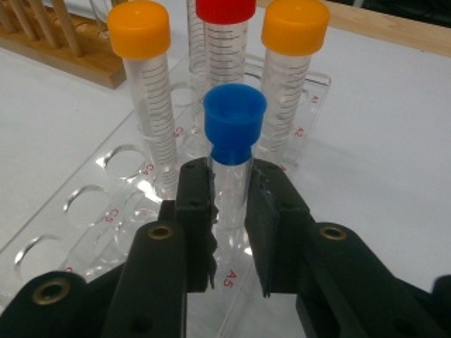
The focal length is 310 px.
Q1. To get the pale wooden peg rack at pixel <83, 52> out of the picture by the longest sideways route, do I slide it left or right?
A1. Right.

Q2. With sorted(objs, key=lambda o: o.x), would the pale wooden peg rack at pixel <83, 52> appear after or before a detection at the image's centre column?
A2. Before.

